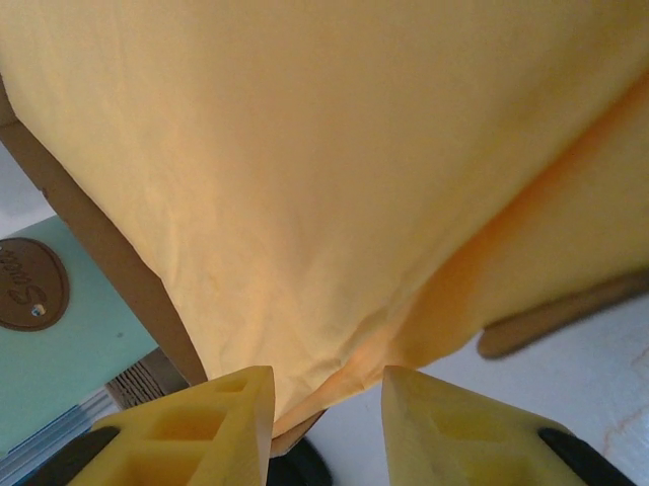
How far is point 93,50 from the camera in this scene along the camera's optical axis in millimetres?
115

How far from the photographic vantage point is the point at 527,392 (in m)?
0.117

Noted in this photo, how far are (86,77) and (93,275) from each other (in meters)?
0.117

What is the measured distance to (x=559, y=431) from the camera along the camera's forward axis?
2.52 inches

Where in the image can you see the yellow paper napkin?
[335, 182]

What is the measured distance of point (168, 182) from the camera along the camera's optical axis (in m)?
0.126

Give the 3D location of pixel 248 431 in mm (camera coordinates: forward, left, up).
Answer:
(68, 13, -33)

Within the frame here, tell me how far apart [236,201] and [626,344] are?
0.099 m

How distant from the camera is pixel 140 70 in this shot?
0.341ft

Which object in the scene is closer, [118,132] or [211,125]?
[211,125]

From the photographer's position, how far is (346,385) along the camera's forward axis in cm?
10.8

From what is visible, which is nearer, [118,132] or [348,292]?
[348,292]

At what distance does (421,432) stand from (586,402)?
0.069 m

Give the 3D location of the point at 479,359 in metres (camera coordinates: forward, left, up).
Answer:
(0.125, -0.049, -0.037)

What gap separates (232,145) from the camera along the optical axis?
0.311ft

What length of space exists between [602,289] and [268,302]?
82mm

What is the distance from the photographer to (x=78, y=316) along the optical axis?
202 mm

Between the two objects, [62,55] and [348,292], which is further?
[62,55]
